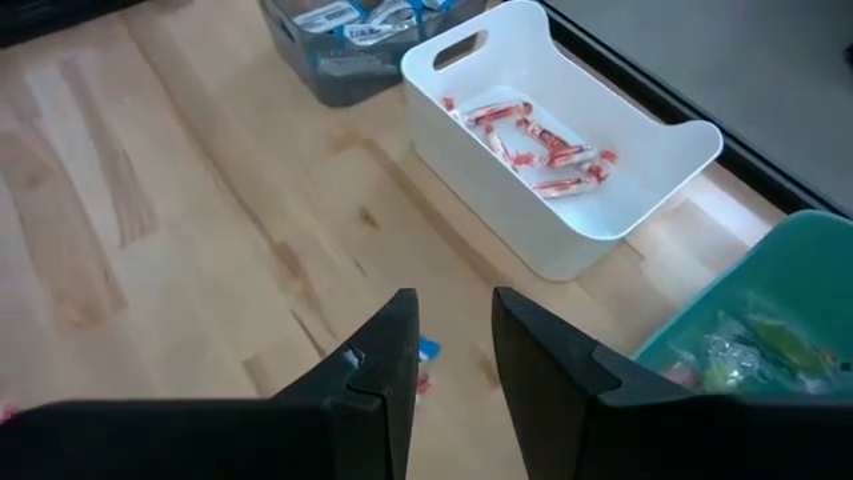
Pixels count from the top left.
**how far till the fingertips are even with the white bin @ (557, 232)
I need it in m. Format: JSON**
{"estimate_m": 0.143}

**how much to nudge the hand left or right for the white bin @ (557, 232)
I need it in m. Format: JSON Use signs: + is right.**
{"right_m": 0.068}

